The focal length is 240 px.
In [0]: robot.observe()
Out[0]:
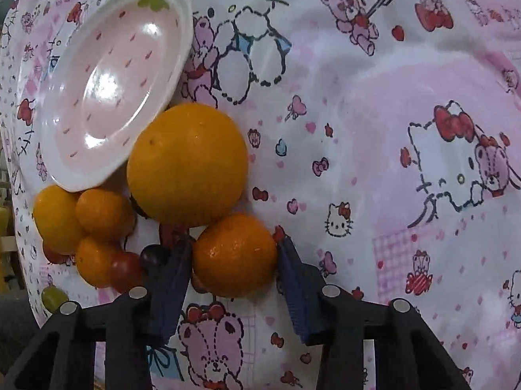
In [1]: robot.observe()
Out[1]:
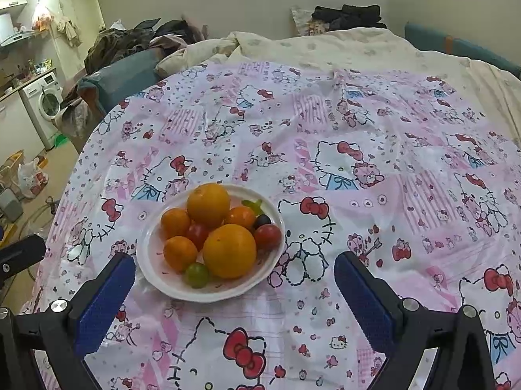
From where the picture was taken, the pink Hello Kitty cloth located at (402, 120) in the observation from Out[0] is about 0.094 meters away.
